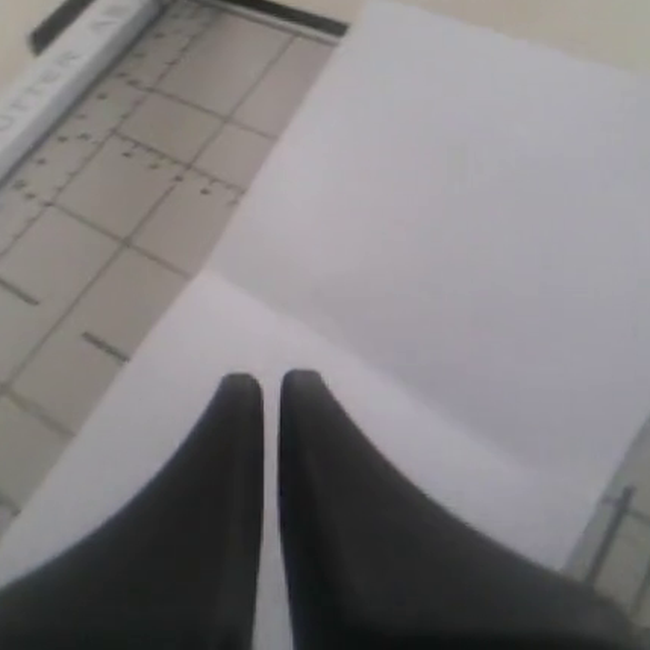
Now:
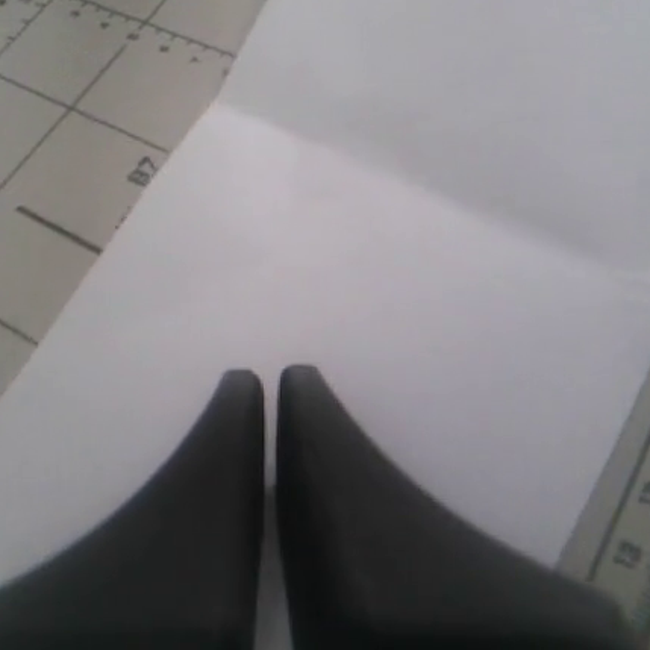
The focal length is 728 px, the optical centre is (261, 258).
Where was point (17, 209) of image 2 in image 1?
[82, 335]
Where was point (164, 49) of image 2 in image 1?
[205, 191]
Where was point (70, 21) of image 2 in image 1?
[123, 161]
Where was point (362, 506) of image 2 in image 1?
on the gripper
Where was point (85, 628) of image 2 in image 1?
on the gripper
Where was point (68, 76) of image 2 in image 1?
[123, 212]
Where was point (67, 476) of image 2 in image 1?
hidden
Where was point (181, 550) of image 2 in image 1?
on the gripper
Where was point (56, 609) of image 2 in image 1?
on the gripper
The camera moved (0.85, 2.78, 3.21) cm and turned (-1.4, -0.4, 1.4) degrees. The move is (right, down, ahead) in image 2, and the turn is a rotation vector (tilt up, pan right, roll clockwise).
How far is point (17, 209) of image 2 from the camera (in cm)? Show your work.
Same point in image 1: (82, 335)
Lens distortion: small
Corrected for the turn = (82, 335) rotated by (1.4, 0.4, -1.4) degrees = (90, 321)
Parallax in y = 321 − 209 = 112 px
Pixels from centre = 321 − 258 = 63 px
Depth = (focal length × move down − pixels from centre × move ahead) / parallax = (728 × 2.78 − 63 × 3.21) / 112 = (2023.84 − 202.23) / 112 = 1821.61 / 112 = 16.3 cm
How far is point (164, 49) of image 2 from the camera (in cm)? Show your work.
Same point in image 1: (205, 191)
Lens distortion: small
Corrected for the turn = (205, 191) rotated by (1.4, 0.4, -1.4) degrees = (208, 174)
Parallax in y = 174 − 49 = 125 px
Pixels from centre = 174 − 258 = -84 px
Depth = (focal length × move down − pixels from centre × move ahead) / parallax = (728 × 2.78 − (-84) × 3.21) / 125 = (2023.84 − (-269.64)) / 125 = 2293.48 / 125 = 18.3 cm
